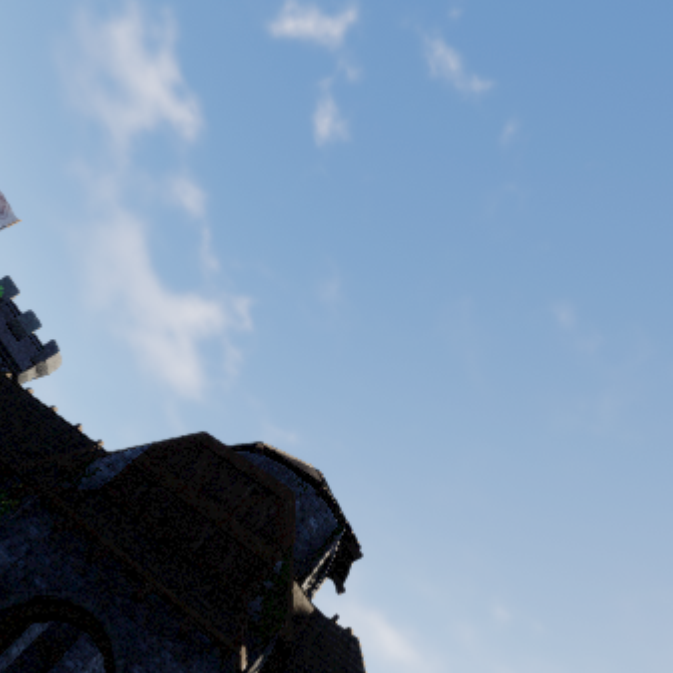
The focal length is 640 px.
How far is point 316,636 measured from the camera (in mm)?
17313

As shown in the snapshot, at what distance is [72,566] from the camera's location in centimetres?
1337

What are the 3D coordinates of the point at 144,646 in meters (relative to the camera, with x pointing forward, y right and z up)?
(12.49, -3.98, -6.37)

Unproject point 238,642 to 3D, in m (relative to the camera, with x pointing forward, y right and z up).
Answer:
(12.27, -2.00, -6.06)

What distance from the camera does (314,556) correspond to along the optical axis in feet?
63.8

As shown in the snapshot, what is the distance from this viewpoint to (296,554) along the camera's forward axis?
62.2ft

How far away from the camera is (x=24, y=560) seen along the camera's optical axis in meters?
13.2

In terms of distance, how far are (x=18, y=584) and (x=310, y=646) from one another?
25.7 ft

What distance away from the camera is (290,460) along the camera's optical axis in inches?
834

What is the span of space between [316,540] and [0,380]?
504 inches

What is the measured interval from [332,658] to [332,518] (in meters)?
4.44

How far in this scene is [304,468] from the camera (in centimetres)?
2143

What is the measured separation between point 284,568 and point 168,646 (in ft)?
9.99

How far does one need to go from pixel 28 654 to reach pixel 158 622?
995 centimetres

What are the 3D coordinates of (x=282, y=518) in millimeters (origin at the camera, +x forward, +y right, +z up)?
(15362, -1408, -4453)

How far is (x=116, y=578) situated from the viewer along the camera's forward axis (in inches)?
527

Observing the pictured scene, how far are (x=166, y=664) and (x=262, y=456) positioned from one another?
8898mm

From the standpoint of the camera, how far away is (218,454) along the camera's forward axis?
16305mm
